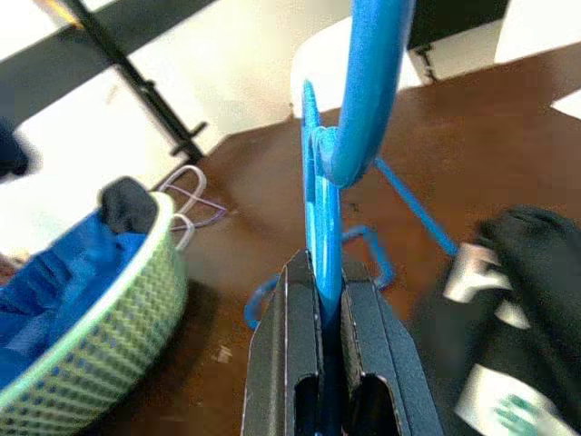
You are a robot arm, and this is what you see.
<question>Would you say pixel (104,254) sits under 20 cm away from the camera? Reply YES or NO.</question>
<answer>NO</answer>
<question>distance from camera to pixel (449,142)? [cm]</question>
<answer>The estimated depth of pixel (449,142) from the camera is 34.9 cm.</answer>
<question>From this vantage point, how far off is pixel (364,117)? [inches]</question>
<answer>The distance between the lens and pixel (364,117) is 2.0 in.</answer>
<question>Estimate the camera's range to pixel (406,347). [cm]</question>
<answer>Seen from the camera, pixel (406,347) lies at a depth of 7.1 cm.</answer>
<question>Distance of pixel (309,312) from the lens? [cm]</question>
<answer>Relative to the camera, pixel (309,312) sits at a depth of 7.5 cm.</answer>
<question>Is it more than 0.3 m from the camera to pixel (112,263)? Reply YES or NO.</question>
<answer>YES</answer>
